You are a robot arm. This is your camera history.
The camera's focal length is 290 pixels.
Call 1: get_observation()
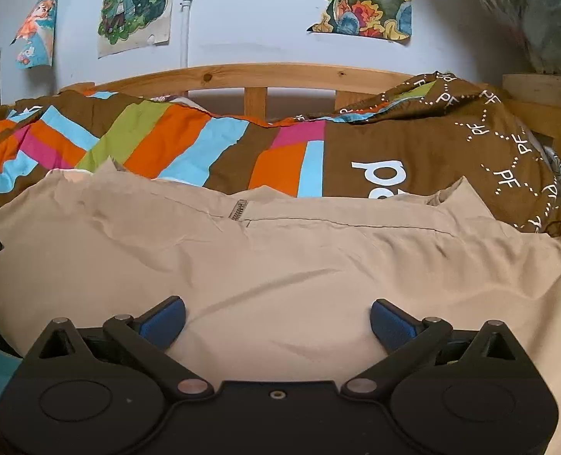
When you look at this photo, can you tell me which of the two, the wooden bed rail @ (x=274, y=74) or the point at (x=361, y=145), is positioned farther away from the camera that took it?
the wooden bed rail @ (x=274, y=74)
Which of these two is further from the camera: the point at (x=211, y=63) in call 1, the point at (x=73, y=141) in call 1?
the point at (x=211, y=63) in call 1
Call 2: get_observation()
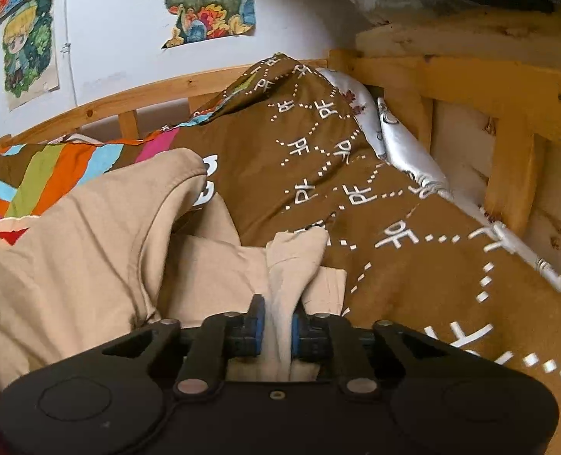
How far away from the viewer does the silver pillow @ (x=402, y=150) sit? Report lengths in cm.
30.6 cm
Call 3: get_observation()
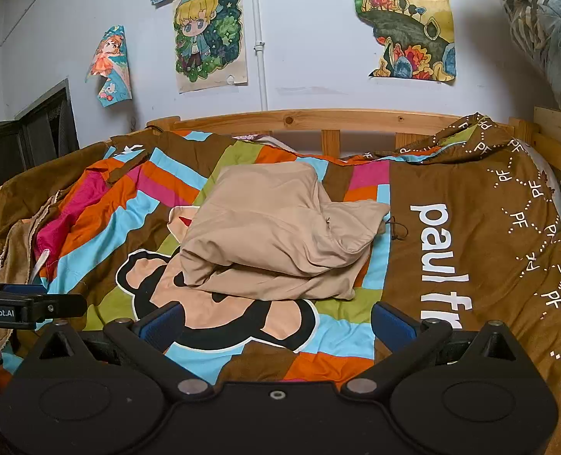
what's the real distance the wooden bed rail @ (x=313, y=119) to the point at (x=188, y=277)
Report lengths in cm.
50.6 cm
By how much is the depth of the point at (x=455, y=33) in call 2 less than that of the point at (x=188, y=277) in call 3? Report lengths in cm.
16.7 cm
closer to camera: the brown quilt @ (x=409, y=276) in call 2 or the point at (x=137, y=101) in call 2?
the brown quilt @ (x=409, y=276) in call 2
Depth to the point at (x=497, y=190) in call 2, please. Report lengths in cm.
20.4 cm
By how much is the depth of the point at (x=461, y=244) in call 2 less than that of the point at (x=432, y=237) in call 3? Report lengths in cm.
28.7 cm
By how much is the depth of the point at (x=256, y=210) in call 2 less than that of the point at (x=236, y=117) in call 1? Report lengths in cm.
23.9 cm
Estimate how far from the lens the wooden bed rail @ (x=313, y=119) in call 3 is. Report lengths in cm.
69.4 cm
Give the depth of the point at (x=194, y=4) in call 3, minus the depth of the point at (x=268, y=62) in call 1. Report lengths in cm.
15.8 cm
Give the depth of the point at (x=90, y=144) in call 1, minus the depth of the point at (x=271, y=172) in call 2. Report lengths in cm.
5.7 cm
